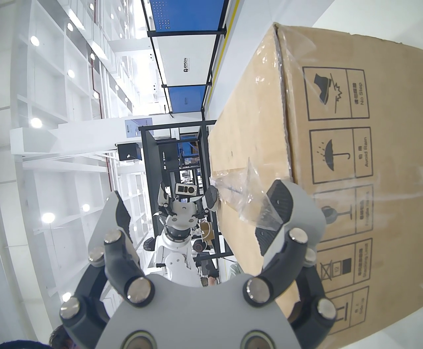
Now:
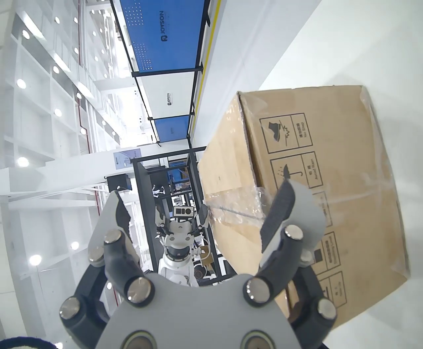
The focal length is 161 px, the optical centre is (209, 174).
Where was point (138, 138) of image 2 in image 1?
[151, 107]
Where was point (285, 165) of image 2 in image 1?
[328, 141]
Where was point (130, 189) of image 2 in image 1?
[140, 159]
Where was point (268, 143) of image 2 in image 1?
[310, 105]
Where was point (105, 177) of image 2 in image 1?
[116, 145]
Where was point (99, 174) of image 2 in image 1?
[110, 141]
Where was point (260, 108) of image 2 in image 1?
[305, 52]
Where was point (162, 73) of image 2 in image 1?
[180, 35]
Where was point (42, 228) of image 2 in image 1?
[55, 186]
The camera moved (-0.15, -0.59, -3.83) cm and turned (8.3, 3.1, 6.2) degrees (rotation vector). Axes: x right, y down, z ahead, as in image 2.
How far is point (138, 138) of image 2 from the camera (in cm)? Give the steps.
In image 1: (151, 107)
Lens distortion: small
With the camera's turn undone = (151, 107) rotated by (-8.3, -3.1, -6.2) degrees = (138, 139)
Parallax in y = 139 − 138 = 1 px, too small to triangulate
Depth ≈ 544.2 cm
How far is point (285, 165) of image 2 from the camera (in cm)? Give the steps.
In image 1: (328, 141)
Lens distortion: too large to triangulate
Depth ≈ 13.8 cm
